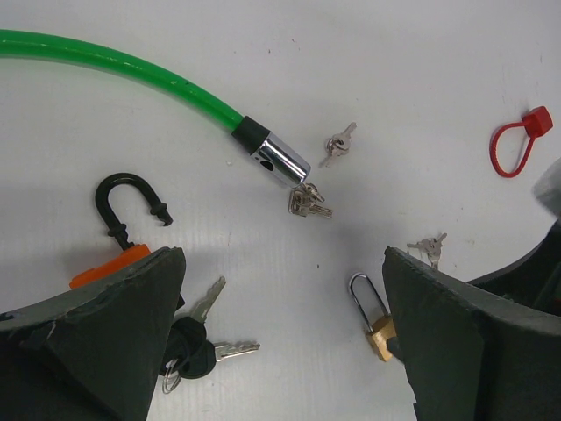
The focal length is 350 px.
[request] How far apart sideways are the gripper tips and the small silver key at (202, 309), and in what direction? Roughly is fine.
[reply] 49 mm left, roughly.
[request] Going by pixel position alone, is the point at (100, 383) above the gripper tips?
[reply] No.
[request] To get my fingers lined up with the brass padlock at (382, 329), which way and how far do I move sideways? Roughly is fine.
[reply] Around 82 mm right.
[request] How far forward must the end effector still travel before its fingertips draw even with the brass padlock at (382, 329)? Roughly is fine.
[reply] Close to 25 mm.
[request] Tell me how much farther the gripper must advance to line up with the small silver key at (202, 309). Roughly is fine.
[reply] The small silver key at (202, 309): 9 mm.
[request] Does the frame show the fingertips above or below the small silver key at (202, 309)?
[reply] The fingertips appear above the small silver key at (202, 309) in the frame.
